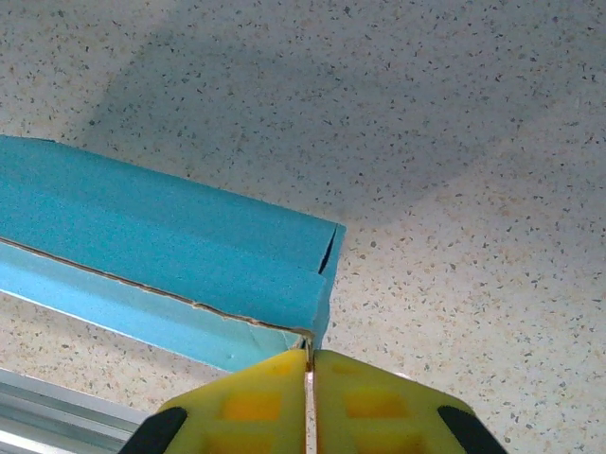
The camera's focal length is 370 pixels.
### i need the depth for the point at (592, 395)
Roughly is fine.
About 22 centimeters.

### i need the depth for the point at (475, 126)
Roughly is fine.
About 22 centimeters.

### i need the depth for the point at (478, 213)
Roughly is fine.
About 22 centimeters.

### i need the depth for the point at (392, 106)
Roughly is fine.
About 23 centimeters.

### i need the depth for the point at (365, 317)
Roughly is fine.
About 24 centimeters.

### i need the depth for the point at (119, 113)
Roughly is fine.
About 25 centimeters.

